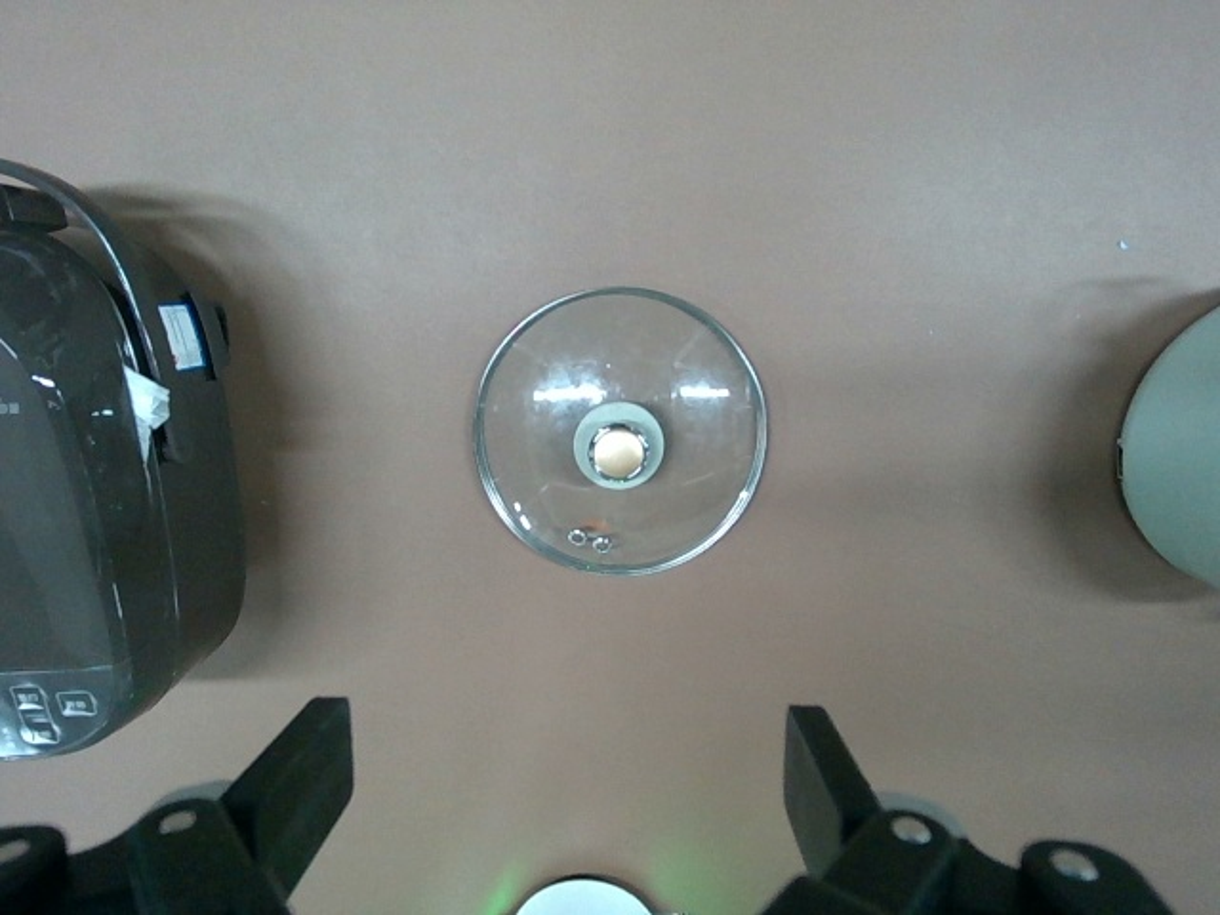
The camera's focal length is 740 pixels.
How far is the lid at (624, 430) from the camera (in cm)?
61.0
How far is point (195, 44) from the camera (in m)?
0.55
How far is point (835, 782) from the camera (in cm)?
12.0
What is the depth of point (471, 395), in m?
0.61
